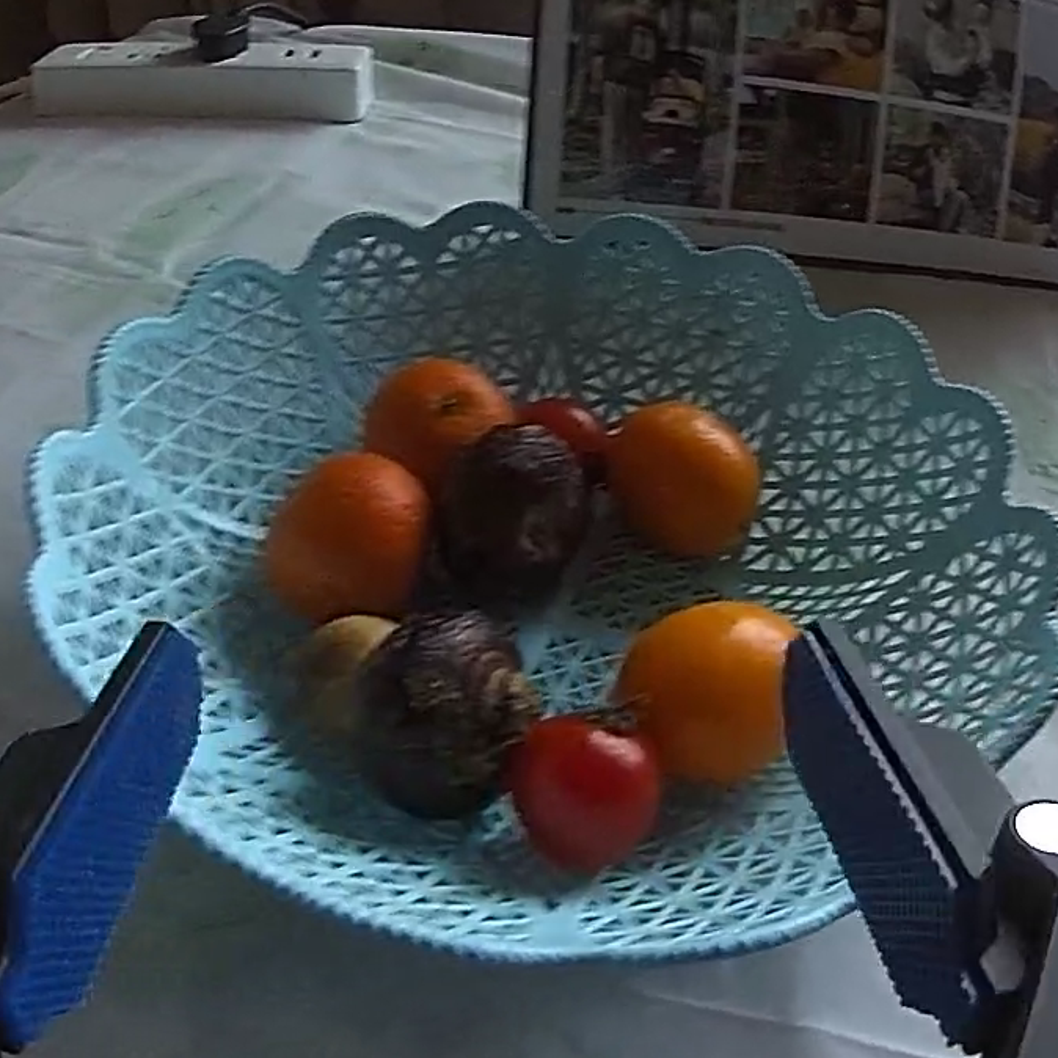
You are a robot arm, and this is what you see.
Is the small dark purple fruit at 445,688 sitting left or right of the white power strip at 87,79 in the photo?
a) right
b) left
a)
Relative to the white power strip, is the red tomato at 584,787 on the left or the right in the image?
a) right
b) left
a)
From the camera's point of view, does the red tomato at 584,787 need to move closer or farther to get to the white power strip?
a) closer
b) farther
b)
